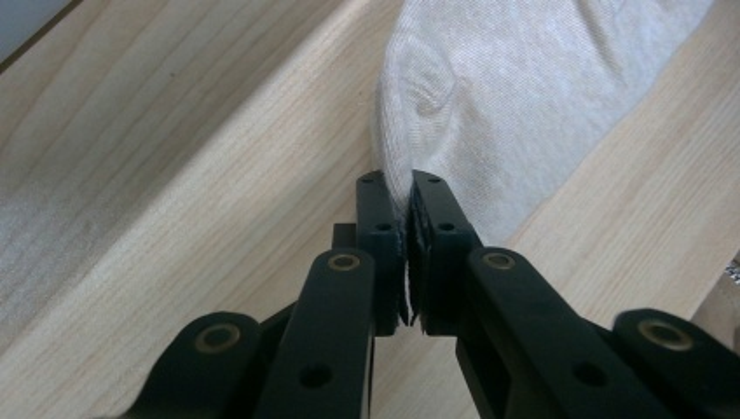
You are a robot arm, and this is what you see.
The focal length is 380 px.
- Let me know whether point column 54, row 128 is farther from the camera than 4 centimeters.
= Yes
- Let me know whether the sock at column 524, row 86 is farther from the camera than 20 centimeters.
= No
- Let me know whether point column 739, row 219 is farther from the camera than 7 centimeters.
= Yes
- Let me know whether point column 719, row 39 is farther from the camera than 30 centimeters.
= No
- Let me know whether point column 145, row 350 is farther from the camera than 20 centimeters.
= No
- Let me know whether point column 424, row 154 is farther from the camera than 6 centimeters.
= Yes
